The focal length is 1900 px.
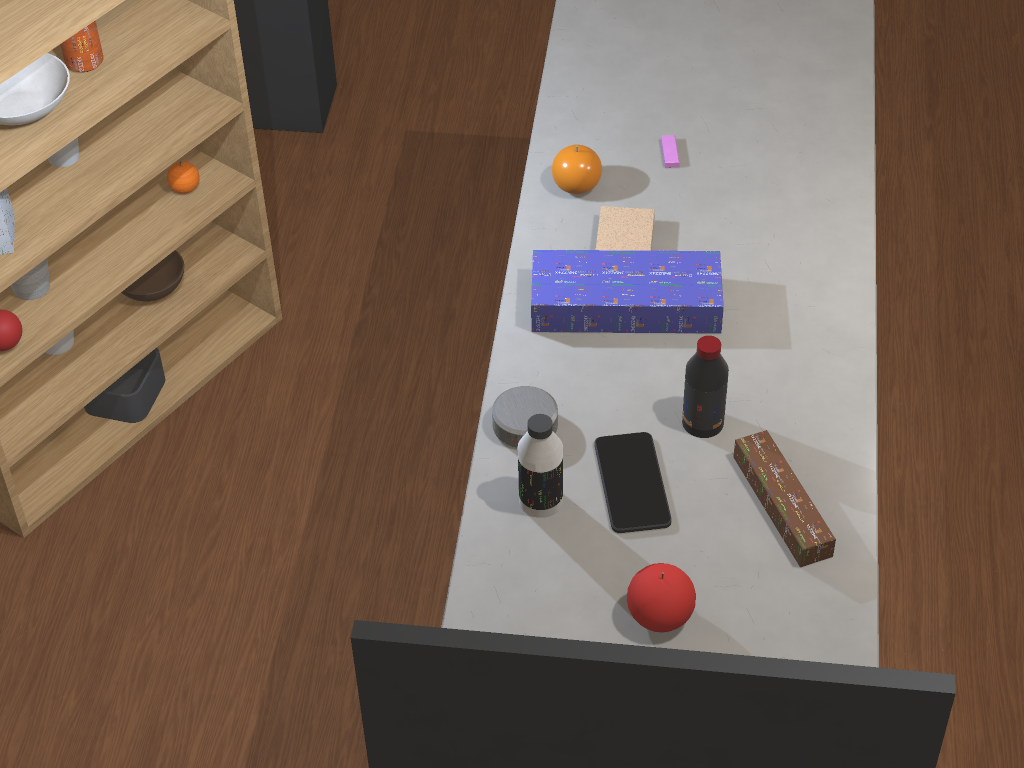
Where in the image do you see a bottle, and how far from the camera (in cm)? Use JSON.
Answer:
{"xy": [540, 468], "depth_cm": 230.1}

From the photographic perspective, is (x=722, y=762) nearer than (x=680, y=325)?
Yes

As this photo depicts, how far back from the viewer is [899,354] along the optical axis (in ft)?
12.387

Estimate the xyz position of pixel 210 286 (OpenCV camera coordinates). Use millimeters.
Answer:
(-579, -187, 3660)

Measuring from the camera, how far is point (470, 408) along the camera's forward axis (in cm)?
370.0

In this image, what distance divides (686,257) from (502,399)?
1.149ft

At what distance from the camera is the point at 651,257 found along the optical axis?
8.562 feet

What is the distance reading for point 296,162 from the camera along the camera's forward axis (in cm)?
421.1

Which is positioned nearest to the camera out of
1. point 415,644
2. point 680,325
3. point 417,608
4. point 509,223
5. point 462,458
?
point 415,644

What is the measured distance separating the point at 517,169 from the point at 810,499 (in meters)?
1.976

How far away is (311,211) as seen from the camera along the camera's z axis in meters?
4.099

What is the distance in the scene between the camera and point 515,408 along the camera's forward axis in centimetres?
244.8

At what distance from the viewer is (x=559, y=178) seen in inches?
108.10

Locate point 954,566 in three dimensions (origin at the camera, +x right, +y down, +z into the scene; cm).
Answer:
(79.4, 32.7, 341.6)

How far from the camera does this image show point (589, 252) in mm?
2619

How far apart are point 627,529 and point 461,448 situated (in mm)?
1308

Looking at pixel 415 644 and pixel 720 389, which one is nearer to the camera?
pixel 415 644

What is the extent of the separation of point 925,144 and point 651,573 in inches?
88.91
